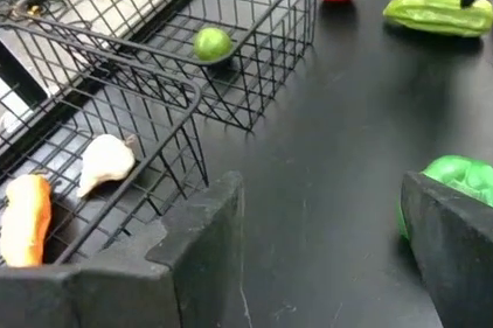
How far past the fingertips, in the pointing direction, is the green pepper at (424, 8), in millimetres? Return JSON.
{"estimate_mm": 367}
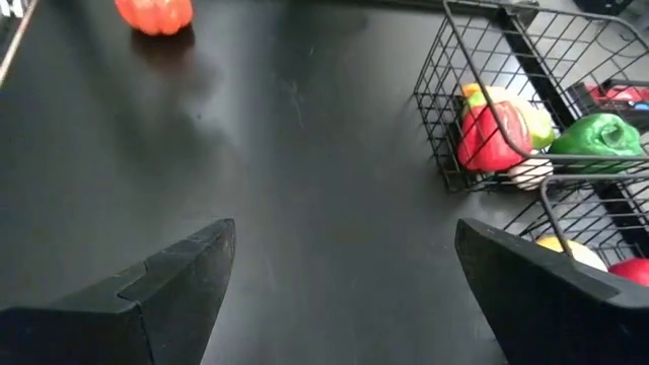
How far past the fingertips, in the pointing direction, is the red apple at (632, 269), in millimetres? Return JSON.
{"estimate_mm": 181}
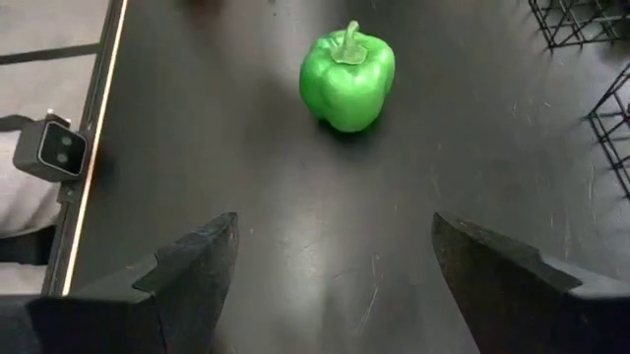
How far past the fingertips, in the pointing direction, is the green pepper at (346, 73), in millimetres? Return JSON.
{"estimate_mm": 154}
